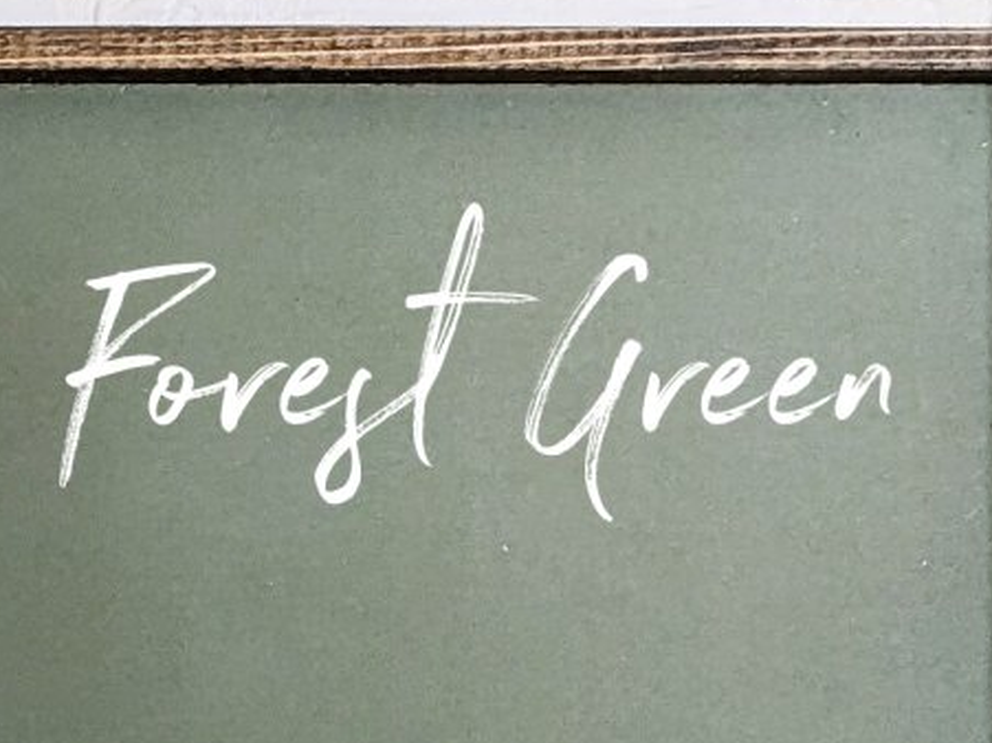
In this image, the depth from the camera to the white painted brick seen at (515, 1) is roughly 97.5 centimeters.
